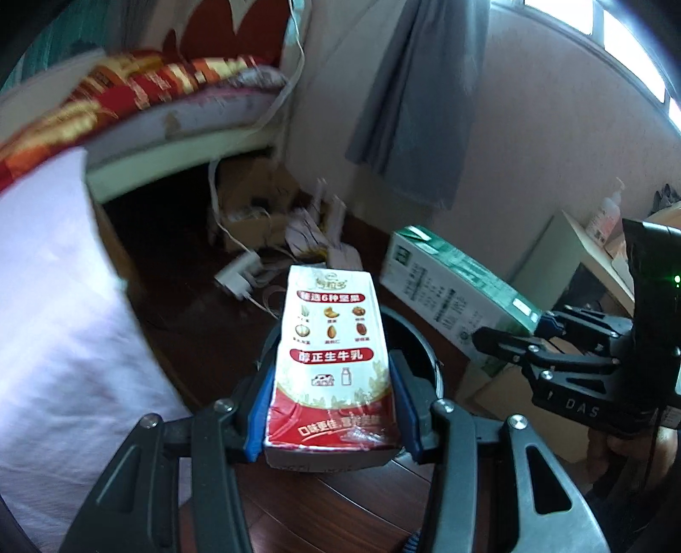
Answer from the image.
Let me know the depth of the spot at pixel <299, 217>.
About 35.5 inches.
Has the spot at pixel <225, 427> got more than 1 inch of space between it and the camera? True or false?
True.
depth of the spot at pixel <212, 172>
About 21.5 inches.
